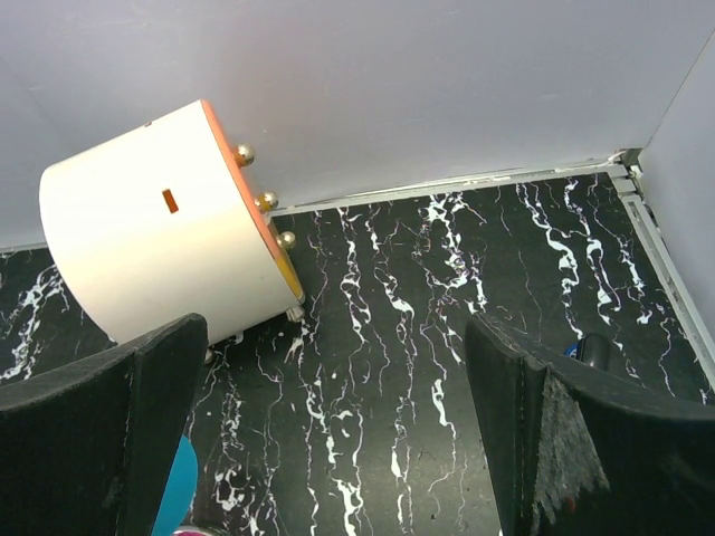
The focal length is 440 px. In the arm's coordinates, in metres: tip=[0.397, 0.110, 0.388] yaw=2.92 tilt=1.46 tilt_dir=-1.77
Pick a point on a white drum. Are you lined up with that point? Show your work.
White drum: pixel (158, 247)
Going straight down, the gripper lands at: (404, 478)
Offset right in the picture ≈ -0.183 m
Offset up in the picture ≈ 0.154 m
Picture right, in the arm's axes = (cos(yaw), sin(yaw)) = (cos(2.92), sin(2.92)) = (-0.976, 0.220)
Picture up, in the arm's axes = (-sin(yaw), cos(yaw)) = (-0.220, -0.976)
Move = offset right * picture right + offset up * picture up = -0.183 * (-0.976, 0.220) + 0.154 * (-0.220, -0.976) = (0.145, -0.191) m
Target = tip + move = (0.397, 0.110) + (0.145, -0.191) = (0.542, -0.081) m
Distance to move = sqrt(0.145^2 + (-0.191)^2) = 0.240 m
Lined up (within 0.02 m)? 0.240 >= 0.02, so no
